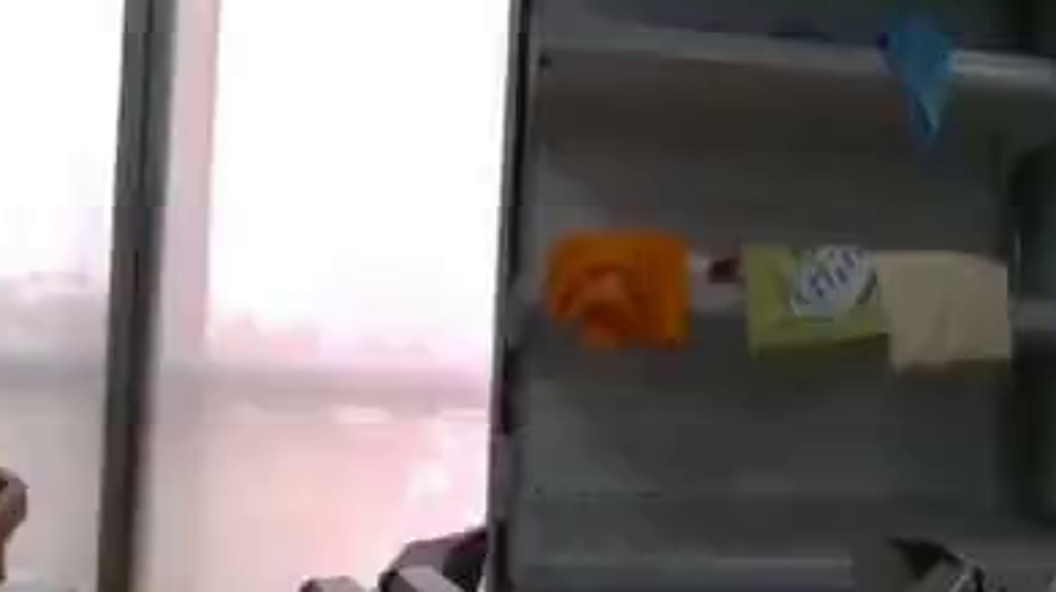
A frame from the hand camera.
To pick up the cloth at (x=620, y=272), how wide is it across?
18.3 cm
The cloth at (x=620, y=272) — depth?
114.9 cm
